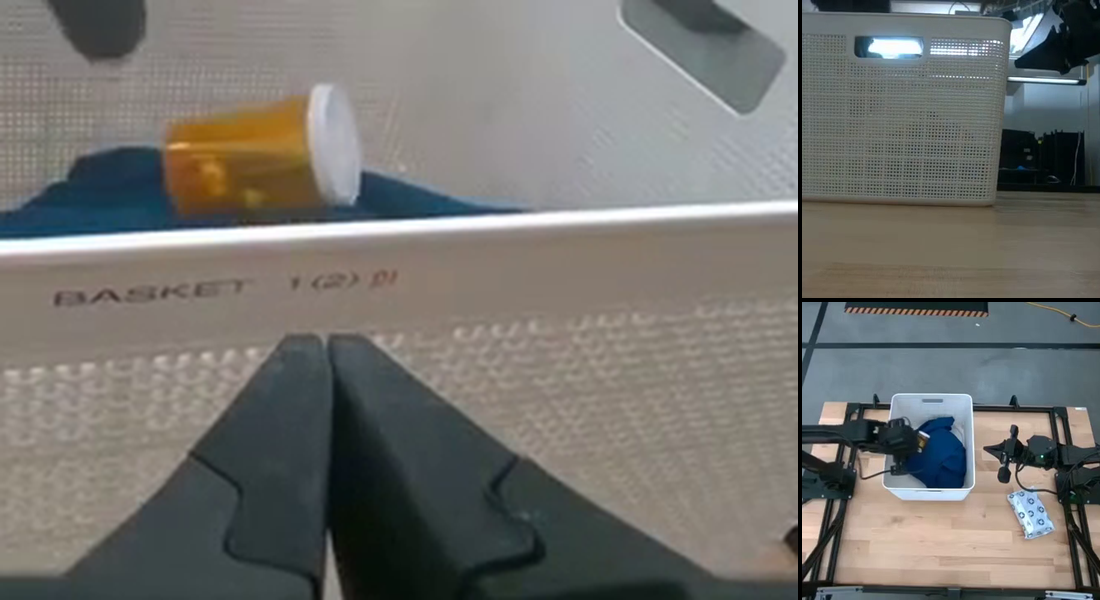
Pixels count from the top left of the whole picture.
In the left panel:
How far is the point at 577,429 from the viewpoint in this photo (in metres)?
0.217

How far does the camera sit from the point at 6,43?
1.251ft

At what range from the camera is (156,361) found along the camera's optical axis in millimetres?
150

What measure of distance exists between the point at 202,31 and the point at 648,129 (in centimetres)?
19.1

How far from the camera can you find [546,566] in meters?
0.064

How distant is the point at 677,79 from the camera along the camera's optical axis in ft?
1.203

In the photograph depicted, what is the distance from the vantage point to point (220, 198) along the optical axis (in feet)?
1.210

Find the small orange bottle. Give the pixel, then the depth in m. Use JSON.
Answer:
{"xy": [264, 156], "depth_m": 0.365}

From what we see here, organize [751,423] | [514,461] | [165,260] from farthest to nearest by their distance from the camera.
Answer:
[751,423]
[165,260]
[514,461]

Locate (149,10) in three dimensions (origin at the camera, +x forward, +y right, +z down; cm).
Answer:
(40.1, -10.7, -12.5)

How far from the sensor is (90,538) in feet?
0.592

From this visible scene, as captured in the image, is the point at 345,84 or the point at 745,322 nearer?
the point at 745,322

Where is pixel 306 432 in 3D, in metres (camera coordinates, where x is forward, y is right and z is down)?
(0.083, -0.008, 0.011)

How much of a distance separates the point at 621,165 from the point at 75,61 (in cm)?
23.0

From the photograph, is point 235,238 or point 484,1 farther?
point 484,1

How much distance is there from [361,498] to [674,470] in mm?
174

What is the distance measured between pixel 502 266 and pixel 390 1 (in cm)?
31.8

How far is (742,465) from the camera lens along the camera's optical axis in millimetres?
262
